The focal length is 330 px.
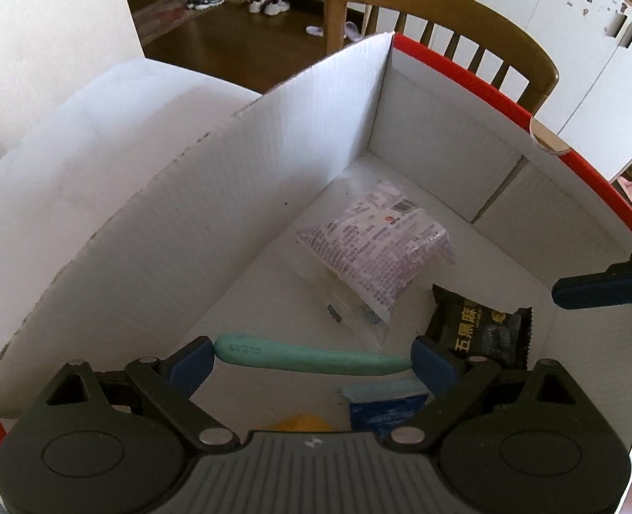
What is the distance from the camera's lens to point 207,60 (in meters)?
1.51

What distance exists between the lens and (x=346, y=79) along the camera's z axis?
0.15m

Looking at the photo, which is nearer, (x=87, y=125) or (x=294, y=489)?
(x=294, y=489)

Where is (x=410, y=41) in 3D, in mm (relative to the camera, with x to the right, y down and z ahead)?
(54, -122, 149)

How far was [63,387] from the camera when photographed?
0.07 meters

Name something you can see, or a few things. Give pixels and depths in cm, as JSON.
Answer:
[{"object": "soft purple packet", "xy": [376, 250], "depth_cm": 16.5}, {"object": "teal handle", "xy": [310, 357], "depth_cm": 13.8}, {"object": "black snack packet", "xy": [482, 333], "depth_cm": 16.6}, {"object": "white box", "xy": [271, 167], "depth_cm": 15.6}]

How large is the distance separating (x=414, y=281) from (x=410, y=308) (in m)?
0.02

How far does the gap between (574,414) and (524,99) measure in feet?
1.94

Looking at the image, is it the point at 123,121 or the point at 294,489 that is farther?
the point at 123,121

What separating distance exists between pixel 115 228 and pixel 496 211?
0.720ft

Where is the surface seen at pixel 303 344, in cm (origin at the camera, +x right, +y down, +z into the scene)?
(-0.8, 5.2, 18.8)

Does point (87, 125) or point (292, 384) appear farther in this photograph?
point (87, 125)

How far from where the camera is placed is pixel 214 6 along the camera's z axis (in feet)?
6.03

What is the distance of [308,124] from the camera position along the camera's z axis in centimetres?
15.6

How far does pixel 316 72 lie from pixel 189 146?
0.16m

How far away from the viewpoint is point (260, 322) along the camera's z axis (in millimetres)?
191

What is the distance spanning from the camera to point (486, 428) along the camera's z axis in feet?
0.18

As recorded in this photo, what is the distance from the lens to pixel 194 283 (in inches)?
6.27
